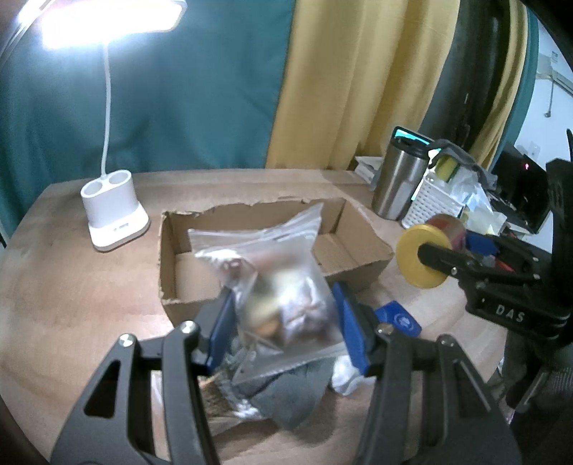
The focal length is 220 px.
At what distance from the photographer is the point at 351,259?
31.8 centimetres

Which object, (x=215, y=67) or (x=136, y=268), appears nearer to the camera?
(x=136, y=268)

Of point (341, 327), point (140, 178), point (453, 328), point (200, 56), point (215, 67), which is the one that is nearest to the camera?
point (341, 327)

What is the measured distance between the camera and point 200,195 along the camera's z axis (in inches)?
15.30

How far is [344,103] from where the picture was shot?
16.30 inches

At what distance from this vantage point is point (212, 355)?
66 mm

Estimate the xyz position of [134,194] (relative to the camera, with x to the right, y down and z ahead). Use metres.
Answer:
(-0.245, -0.059, 0.297)

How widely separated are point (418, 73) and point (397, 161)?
12.20 inches

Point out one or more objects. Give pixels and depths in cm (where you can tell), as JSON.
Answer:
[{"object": "table", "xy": [72, 286]}, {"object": "cardboard box", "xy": [352, 245], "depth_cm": 32.0}, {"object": "white lamp", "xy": [114, 214], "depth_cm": 26.8}]

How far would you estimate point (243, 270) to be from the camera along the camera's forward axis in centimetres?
11.6

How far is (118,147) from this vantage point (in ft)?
1.15

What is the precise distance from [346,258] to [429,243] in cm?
18.0

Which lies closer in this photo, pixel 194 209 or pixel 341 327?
pixel 341 327

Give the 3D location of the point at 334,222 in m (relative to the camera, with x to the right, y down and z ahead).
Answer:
(0.079, -0.013, 0.340)

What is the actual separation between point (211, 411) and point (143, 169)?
19.06 inches

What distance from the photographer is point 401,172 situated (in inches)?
14.08

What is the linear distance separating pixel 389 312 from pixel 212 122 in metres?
0.45

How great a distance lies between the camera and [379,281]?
29.7cm
